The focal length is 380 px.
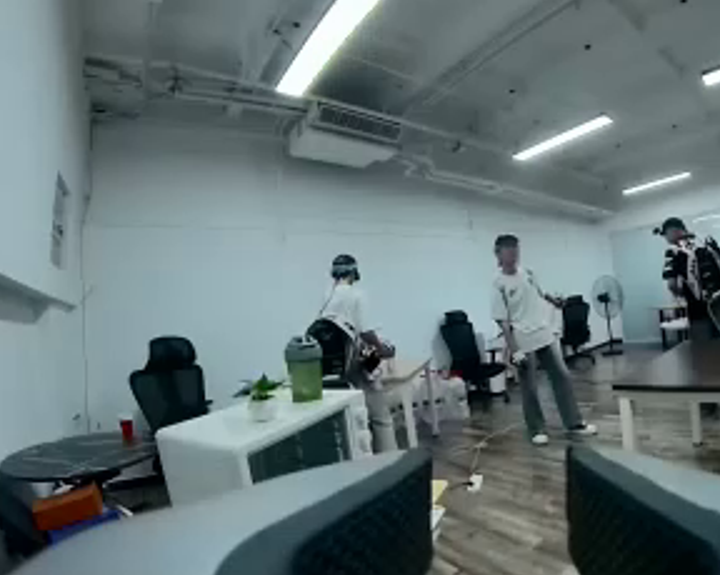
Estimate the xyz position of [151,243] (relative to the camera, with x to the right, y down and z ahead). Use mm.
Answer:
(-1813, -348, 3305)

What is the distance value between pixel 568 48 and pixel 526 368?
122.37 inches

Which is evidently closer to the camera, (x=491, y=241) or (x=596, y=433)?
(x=596, y=433)

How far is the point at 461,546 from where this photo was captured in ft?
5.414

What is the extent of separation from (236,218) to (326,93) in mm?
1445

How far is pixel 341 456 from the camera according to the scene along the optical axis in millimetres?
946

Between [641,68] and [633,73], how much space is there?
12.4 centimetres

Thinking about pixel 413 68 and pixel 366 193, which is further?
pixel 366 193

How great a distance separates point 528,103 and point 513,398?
3655mm

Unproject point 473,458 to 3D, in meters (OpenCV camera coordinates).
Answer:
(0.808, 1.351, 2.721)

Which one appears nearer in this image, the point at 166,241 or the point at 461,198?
the point at 166,241

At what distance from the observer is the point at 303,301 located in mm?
3880

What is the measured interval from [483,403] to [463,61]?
12.348ft

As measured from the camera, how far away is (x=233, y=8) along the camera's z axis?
228.6 cm

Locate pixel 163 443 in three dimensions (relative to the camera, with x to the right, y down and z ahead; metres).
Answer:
(-0.406, 0.307, 0.754)

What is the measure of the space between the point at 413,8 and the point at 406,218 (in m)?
2.463

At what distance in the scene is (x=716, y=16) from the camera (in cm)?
189.4

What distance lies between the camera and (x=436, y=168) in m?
4.173

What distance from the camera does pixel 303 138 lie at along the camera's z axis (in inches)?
136.73

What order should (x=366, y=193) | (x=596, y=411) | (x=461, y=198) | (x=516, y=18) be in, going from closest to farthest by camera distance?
(x=516, y=18) < (x=596, y=411) < (x=366, y=193) < (x=461, y=198)

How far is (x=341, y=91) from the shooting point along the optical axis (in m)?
3.515

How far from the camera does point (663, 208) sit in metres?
4.861

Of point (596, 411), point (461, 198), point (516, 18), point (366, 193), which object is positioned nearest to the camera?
point (516, 18)
